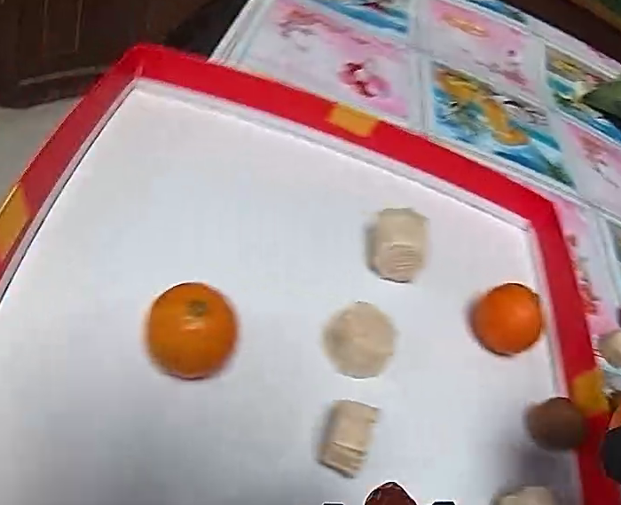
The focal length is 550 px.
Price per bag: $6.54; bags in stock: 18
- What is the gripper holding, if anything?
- Nothing that can be seen.
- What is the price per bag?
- $6.54
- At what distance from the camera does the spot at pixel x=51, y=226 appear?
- 218 mm
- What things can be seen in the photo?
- There are two orange fruits, several pale beige pieces, a brown round object and a dark red object, with a red-edged white tray on a colorful patterned surface.
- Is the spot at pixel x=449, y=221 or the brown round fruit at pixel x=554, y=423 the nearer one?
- The brown round fruit at pixel x=554, y=423
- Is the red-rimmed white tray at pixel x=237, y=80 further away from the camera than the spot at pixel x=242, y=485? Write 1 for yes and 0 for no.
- 1
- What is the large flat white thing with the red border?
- It looks like a shallow tray or box lid.
